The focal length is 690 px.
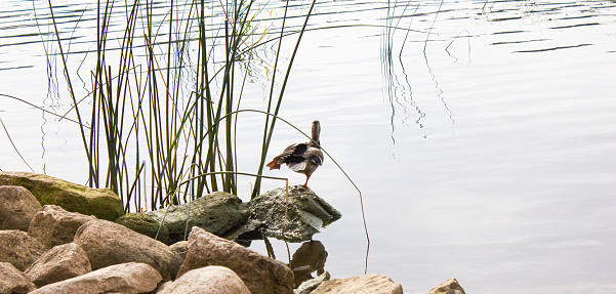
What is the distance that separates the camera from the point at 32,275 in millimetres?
3229

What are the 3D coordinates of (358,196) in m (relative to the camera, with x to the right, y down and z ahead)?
(0.41, 0.40, 5.65)

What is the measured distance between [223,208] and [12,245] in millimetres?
1807

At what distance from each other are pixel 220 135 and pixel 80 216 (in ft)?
11.3

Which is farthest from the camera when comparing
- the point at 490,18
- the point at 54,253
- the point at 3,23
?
the point at 3,23

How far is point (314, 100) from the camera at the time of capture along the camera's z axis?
8.74 m

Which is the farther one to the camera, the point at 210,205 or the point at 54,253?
the point at 210,205

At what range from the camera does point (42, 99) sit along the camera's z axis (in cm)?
991

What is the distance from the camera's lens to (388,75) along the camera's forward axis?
32.7ft

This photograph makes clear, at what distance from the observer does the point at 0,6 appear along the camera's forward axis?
21.2 meters

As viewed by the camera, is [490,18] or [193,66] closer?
[193,66]

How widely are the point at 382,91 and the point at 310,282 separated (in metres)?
5.21

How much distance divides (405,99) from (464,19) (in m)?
7.15

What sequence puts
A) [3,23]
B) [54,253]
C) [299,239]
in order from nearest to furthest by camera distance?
[54,253] < [299,239] < [3,23]

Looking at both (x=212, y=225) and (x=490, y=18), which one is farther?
(x=490, y=18)

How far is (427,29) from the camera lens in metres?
13.6

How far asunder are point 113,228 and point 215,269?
992mm

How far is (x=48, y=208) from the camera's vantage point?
4.00 m

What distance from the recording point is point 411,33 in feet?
45.7

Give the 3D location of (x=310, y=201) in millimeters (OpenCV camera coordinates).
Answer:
(15, 410, 5227)

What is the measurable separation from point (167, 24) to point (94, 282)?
14.2 m

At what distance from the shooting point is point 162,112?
354 inches

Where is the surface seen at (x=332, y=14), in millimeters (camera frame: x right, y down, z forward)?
(575, -3089, 16188)
